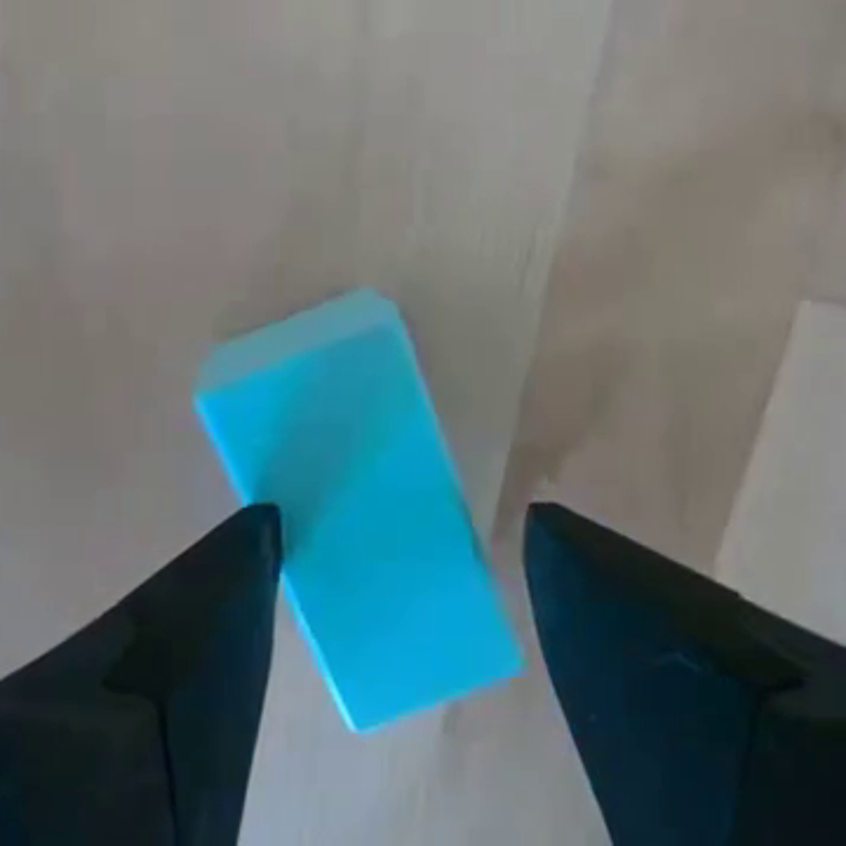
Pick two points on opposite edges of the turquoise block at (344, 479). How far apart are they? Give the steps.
Physical span ~ 6.2 cm
Opposite edges: (283, 322), (431, 703)
Span in pixels = sqrt((431 - 283)**2 + (703 - 322)**2) = 409 px
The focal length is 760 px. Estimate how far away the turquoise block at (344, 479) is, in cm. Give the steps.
Depth = focal length * physical span / span in pixels = 760 * 6.2 / 409 = 11.5 cm
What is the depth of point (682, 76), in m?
0.117
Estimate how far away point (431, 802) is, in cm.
15.3
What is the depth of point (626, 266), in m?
0.125
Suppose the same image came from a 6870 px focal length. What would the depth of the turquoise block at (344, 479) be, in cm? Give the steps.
Depth = focal length * physical span / span in pixels = 6870 * 6.2 / 409 = 104.1 cm
